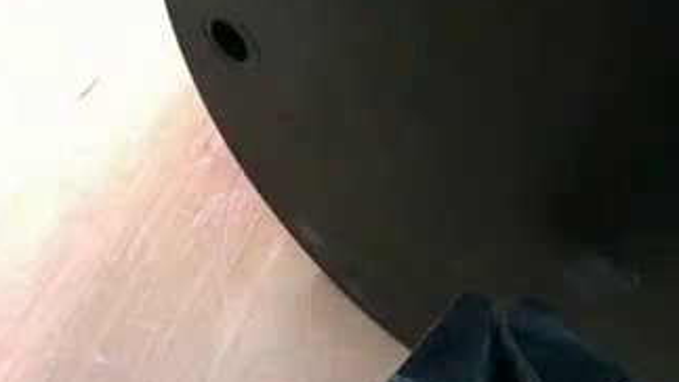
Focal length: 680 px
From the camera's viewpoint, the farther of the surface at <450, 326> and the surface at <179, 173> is the surface at <179, 173>.
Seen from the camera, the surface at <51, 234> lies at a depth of 6.5 in.
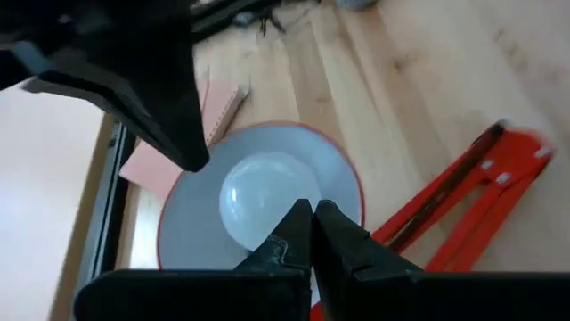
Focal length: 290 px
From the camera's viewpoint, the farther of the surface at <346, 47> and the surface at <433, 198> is the surface at <346, 47>.
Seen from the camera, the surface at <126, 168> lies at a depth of 16.3 in.
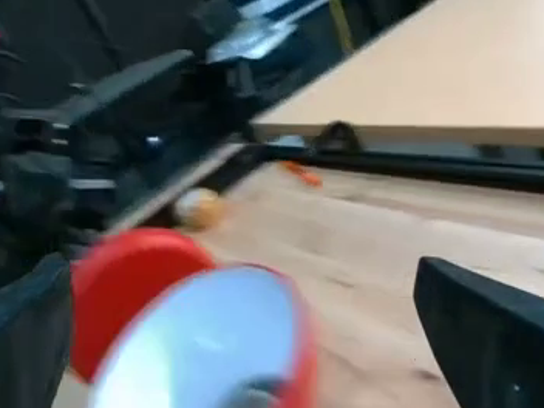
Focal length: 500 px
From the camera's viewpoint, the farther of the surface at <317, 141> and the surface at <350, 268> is the surface at <317, 141>.
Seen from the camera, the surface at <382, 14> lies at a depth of 107.6 in.
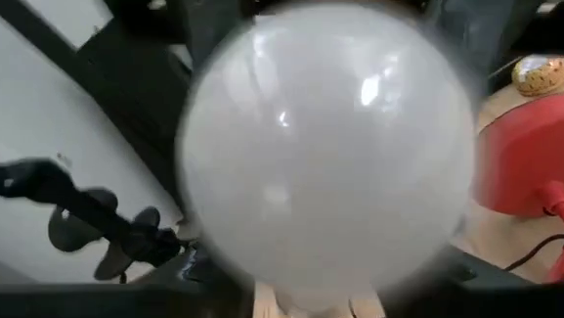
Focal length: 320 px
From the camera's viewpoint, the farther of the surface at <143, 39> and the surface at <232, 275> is the surface at <143, 39>.
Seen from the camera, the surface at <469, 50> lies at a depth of 3.0 in.
